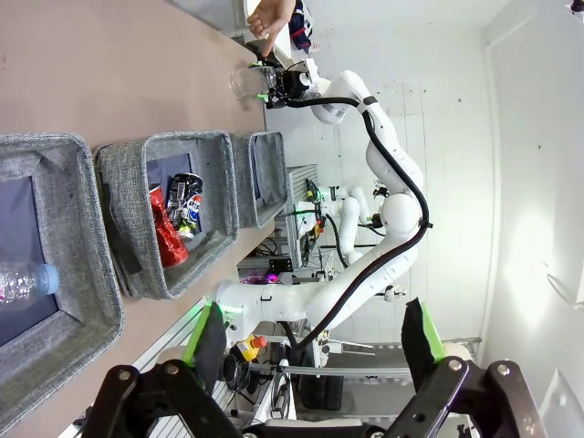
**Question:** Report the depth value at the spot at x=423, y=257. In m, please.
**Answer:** approximately 3.566 m

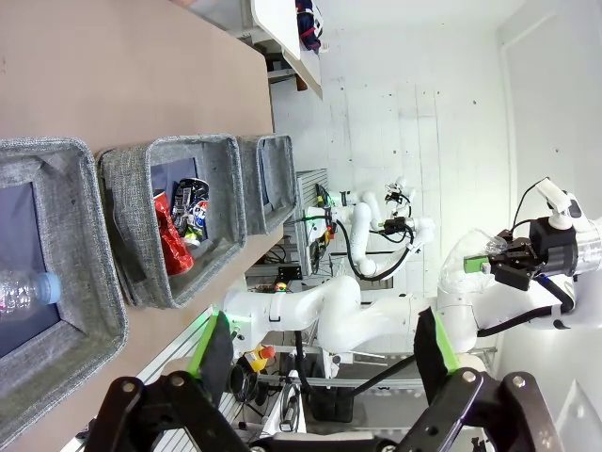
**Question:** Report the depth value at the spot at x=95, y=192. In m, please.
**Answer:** approximately 0.294 m

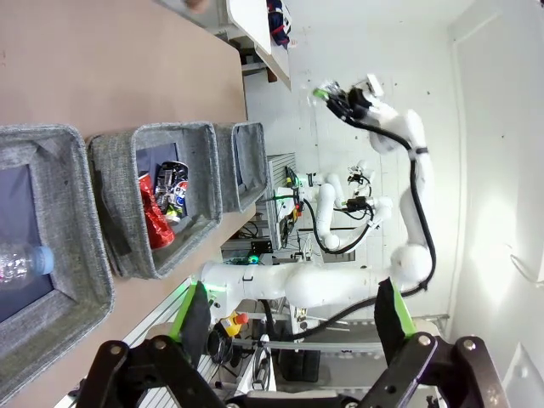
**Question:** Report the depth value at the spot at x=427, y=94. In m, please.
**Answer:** approximately 3.074 m

